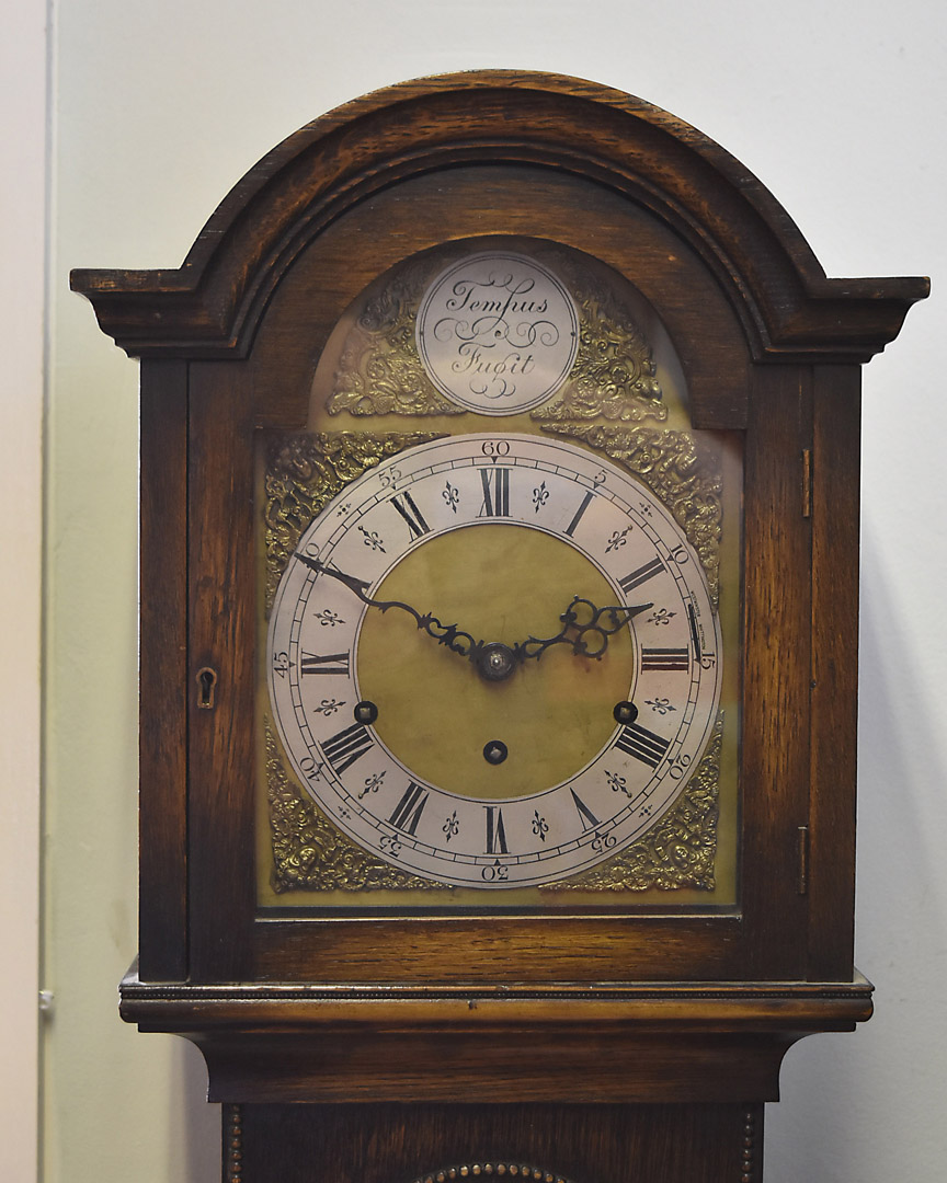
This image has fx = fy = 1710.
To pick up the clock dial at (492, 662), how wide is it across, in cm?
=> About 22.3cm across.
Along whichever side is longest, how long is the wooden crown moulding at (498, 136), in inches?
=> 16.1in end to end.
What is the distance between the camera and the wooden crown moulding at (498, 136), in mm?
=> Close to 829mm.
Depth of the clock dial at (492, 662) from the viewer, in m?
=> About 0.845m.
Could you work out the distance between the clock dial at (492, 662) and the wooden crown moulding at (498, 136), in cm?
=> Best guess: 25.6cm.
